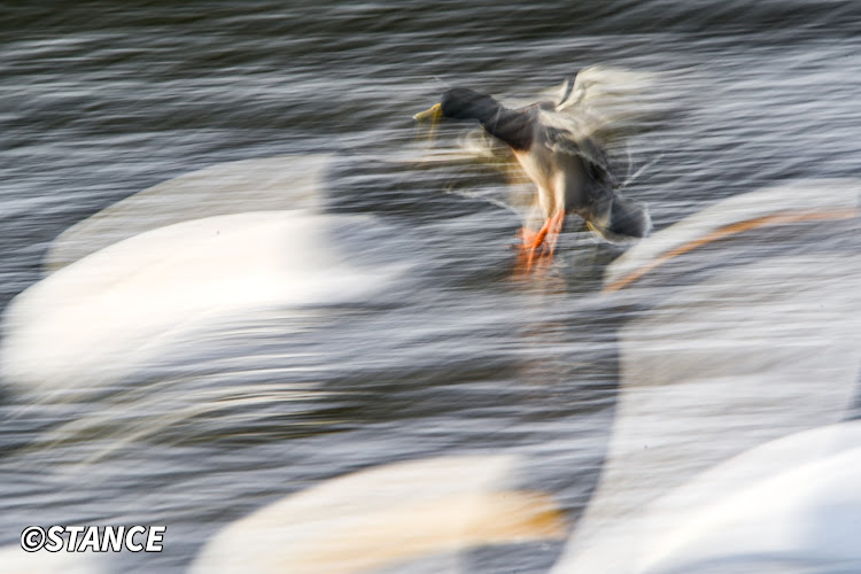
Query: From the camera, how far is the duck at pixel (553,163) (cm)? Roughly is fine. Say it as you would aloud.
Result: One hundred seventy-one centimetres.
